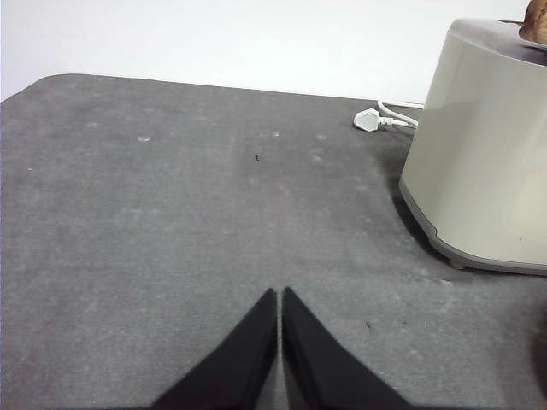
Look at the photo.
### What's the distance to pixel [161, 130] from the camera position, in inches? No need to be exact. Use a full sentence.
From the viewpoint of this photo, pixel [161, 130] is 20 inches away.

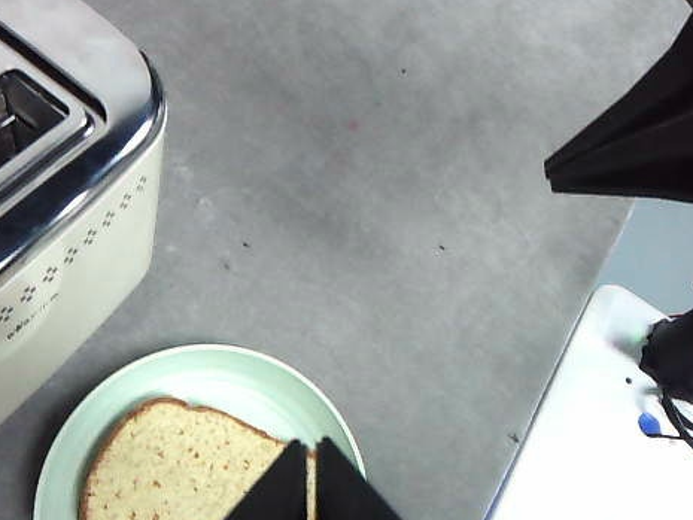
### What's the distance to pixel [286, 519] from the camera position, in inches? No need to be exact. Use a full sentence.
From the viewpoint of this photo, pixel [286, 519] is 4 inches away.

